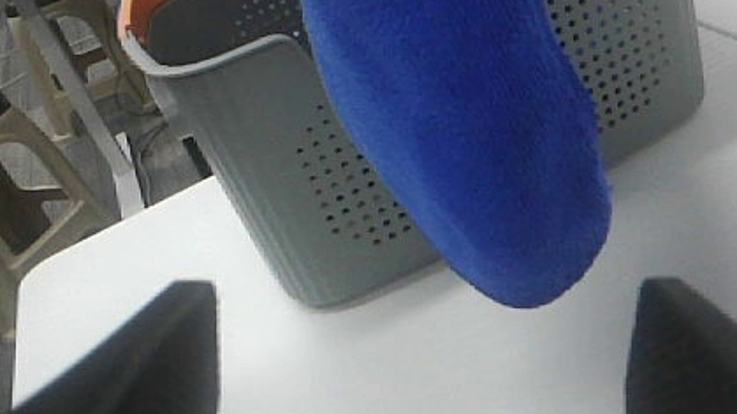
1. Which direction and how far sideways to align the fingertips with the grey basket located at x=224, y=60?
9.5 centimeters to the left
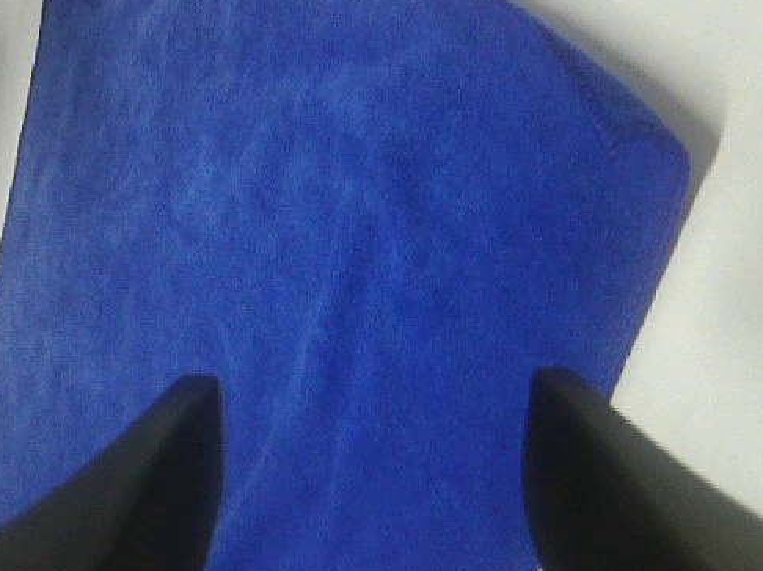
2. Which direction and how far sideways to align the fingertips with the royal-blue plush towel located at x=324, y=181?
1.3 centimeters to the left
